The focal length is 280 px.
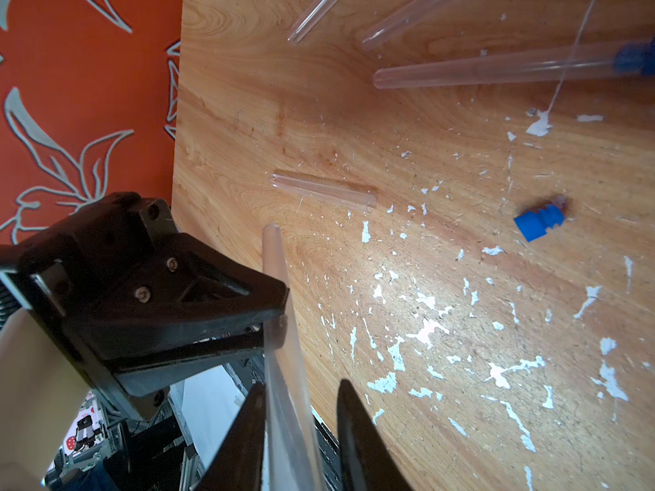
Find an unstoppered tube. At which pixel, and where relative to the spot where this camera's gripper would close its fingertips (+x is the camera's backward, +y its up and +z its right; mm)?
(322, 194), offset (-196, 100, 2)

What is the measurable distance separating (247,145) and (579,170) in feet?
1.118

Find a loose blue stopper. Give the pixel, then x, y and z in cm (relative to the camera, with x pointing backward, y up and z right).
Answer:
[538,221], at (-17.3, 1.3, 12.3)

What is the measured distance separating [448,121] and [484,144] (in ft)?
0.097

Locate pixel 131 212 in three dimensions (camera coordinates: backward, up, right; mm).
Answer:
(-130, 16, -99)

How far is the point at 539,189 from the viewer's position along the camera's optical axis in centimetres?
18.2

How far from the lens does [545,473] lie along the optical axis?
20.2cm

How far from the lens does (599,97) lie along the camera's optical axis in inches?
6.31

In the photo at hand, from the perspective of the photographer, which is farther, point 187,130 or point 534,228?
point 187,130

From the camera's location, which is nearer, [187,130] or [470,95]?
[470,95]

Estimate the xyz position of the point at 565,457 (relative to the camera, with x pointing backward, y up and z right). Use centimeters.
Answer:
(-19.3, -12.6, 15.0)

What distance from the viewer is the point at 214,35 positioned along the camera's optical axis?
396 mm

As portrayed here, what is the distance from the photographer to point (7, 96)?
37.9cm

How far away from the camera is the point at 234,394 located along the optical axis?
1.642ft

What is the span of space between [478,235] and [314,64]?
8.62 inches

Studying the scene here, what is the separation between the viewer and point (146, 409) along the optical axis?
0.463 ft

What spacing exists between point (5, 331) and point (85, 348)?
1.12 inches

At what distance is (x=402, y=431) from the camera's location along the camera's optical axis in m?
0.272
